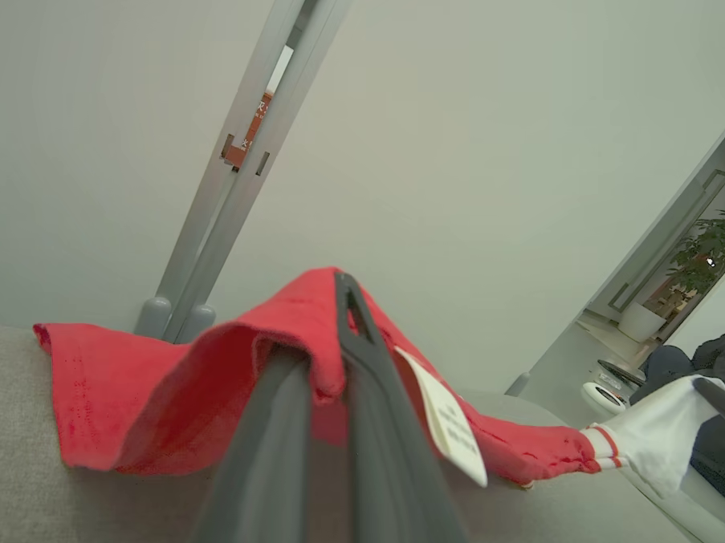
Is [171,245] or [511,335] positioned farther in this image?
[511,335]

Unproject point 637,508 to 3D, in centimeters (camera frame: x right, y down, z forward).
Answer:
(33.8, 29.2, 51.1)

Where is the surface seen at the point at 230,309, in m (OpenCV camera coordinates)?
(-0.213, 0.061, 0.612)

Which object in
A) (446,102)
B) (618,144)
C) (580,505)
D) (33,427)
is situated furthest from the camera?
(618,144)

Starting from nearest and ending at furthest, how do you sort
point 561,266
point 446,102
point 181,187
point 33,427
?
point 33,427, point 181,187, point 446,102, point 561,266

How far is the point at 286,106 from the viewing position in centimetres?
50.1

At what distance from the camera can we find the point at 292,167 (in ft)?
1.79

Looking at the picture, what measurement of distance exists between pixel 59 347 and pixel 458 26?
60.5 centimetres

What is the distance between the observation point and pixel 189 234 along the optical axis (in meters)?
0.52

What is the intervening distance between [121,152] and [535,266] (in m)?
0.82

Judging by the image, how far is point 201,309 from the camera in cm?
59.0

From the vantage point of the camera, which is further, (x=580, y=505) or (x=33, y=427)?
(x=580, y=505)

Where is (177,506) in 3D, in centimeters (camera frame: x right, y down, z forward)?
(-9.5, 12.2, 19.1)

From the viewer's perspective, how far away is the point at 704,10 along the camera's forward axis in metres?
0.75

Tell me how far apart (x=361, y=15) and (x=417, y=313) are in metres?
0.53

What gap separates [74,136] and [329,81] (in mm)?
320

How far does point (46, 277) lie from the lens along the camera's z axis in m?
0.46

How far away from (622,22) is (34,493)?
3.066 feet

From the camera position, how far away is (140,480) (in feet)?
0.63

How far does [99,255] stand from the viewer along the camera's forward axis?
18.91 inches

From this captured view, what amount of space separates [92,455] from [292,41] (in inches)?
18.86

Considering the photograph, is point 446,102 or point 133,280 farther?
point 446,102

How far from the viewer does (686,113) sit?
2.862 feet
